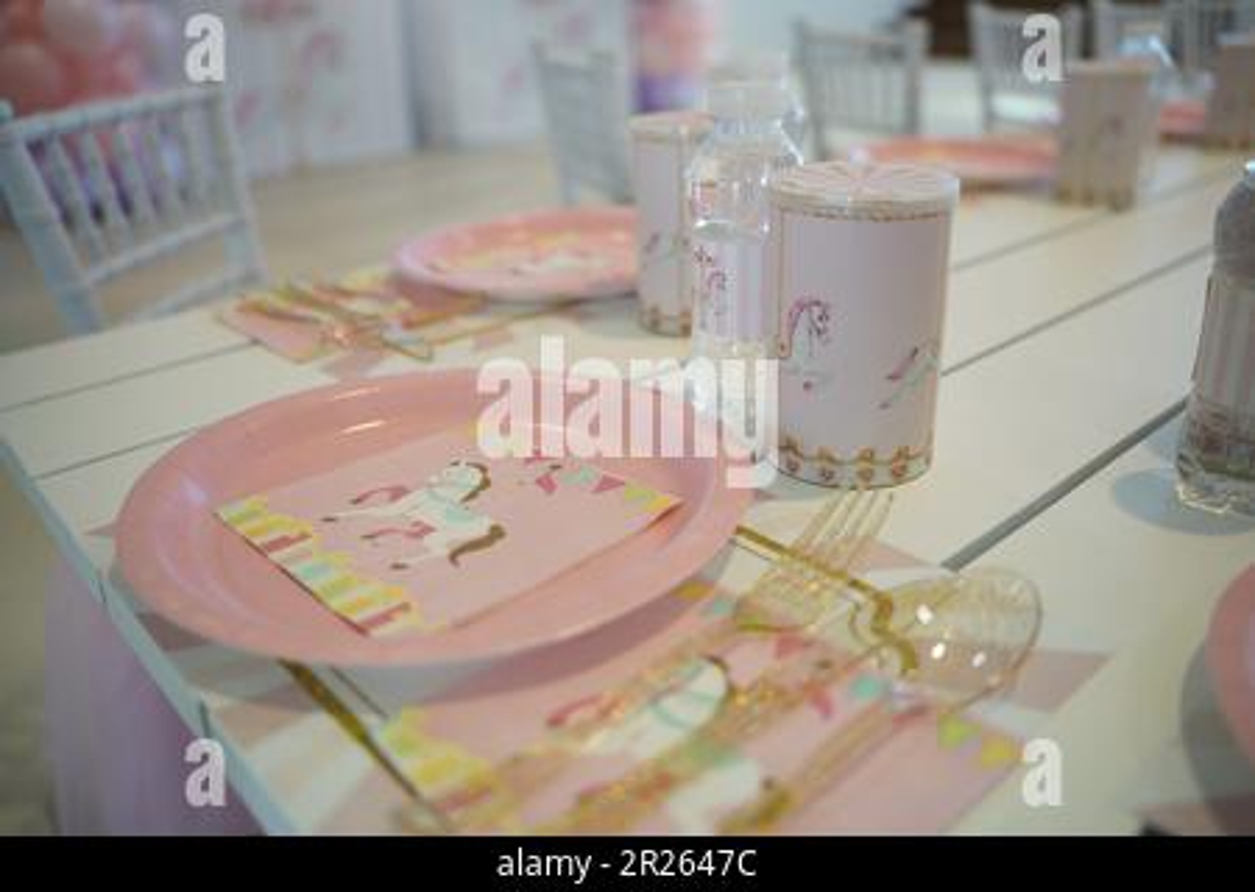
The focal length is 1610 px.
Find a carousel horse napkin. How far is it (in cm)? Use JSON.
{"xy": [442, 528], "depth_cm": 57.0}
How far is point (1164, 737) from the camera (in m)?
0.474
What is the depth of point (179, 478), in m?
0.582
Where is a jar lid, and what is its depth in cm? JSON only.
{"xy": [865, 190], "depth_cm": 56.3}
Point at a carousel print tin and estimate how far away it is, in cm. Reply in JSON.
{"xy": [860, 319], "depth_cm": 57.4}
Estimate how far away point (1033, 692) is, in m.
0.492
